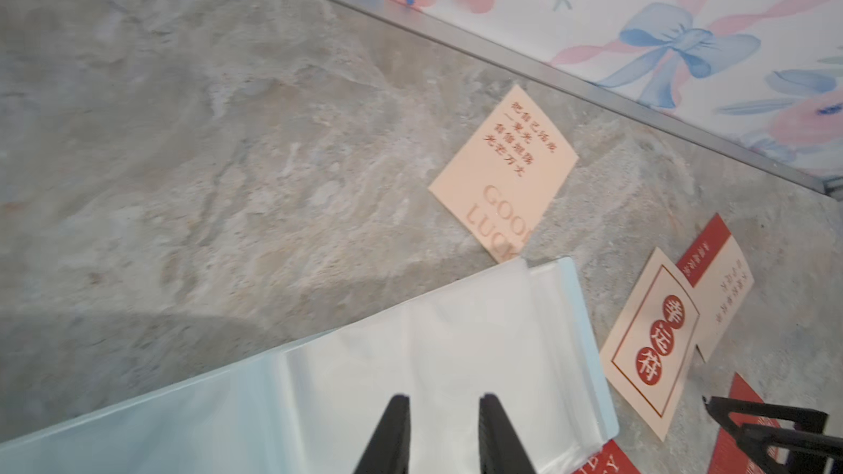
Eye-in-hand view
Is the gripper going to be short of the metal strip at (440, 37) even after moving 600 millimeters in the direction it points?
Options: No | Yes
No
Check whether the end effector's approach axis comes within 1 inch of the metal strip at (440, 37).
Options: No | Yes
No
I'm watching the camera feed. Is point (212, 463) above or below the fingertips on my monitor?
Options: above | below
below
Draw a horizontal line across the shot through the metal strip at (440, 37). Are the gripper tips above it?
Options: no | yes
no
